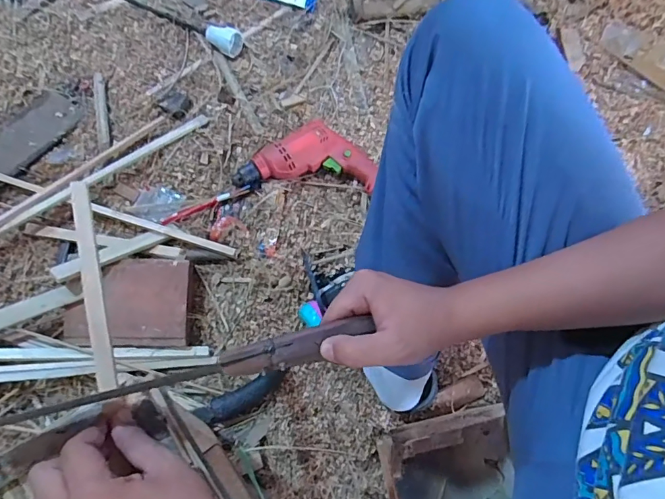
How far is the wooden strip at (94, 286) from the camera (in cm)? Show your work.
Edge pixels: (76, 183), (108, 389)
Actual span ~ 17.7 cm
Span in pixels = sqrt((108 - 76)**2 + (389 - 183)**2) = 208 px
Focal length ~ 450 px
Distance from the camera = focal length * actual span / span in pixels = 450 * 17.7 / 208 = 38.3 cm
